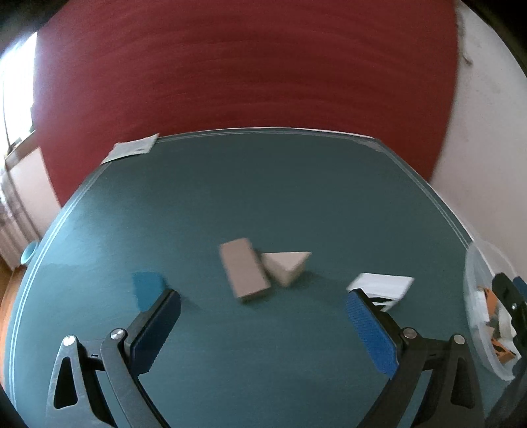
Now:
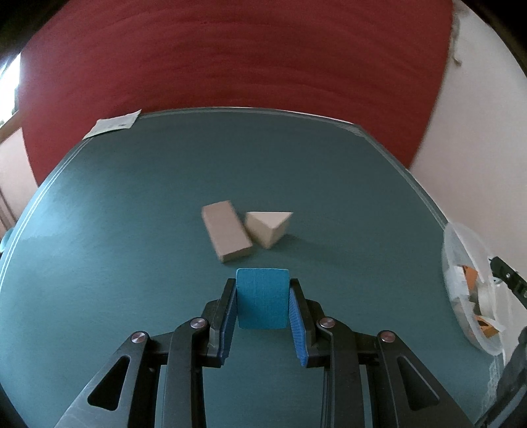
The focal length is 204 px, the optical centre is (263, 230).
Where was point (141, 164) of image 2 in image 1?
[159, 194]
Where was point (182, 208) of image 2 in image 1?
[201, 244]
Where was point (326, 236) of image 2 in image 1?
[346, 271]
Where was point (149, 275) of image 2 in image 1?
hidden
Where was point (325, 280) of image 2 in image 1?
[344, 318]
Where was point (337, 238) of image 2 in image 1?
[358, 271]
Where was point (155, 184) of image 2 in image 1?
[172, 218]
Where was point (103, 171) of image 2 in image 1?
[121, 201]
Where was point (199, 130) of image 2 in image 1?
[216, 156]
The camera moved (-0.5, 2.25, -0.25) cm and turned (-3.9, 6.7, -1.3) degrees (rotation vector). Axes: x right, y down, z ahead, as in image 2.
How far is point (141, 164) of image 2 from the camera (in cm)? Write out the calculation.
Same point in image 1: (159, 194)
Lens distortion: too large to triangulate
Estimated depth ≈ 24.9 cm
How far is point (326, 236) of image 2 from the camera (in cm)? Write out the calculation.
Same point in image 1: (346, 271)
Lens distortion: too large to triangulate
Estimated depth ≈ 20.2 cm
